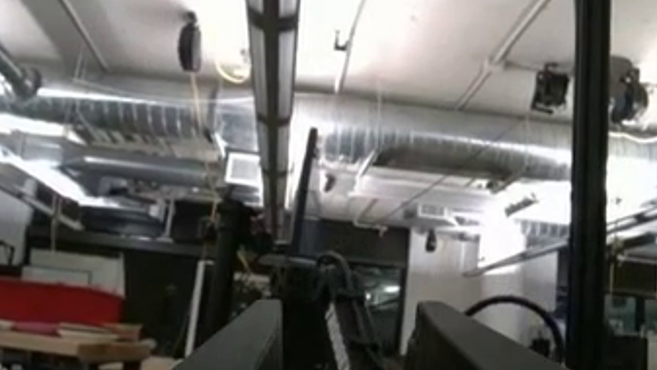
Estimate the camera's range to the point at (x=459, y=238). [feet] Round it. Number only.
Answer: 18
Estimate the camera's range to the point at (x=509, y=145). [feet] Round it. Number only.
Answer: 14
which is nearer, the point at (x=96, y=252) or the point at (x=394, y=119)
Answer: point at (x=394, y=119)
Report the depth value at the point at (x=453, y=226). [feet] Round it. Number only.
Answer: 18
Which has the larger depth value, the point at (x=158, y=242) or the point at (x=213, y=361)?
Answer: point at (x=158, y=242)
The point at (x=453, y=226) to the point at (x=213, y=361), how far? [feet] Round it. Number only.
Answer: 18
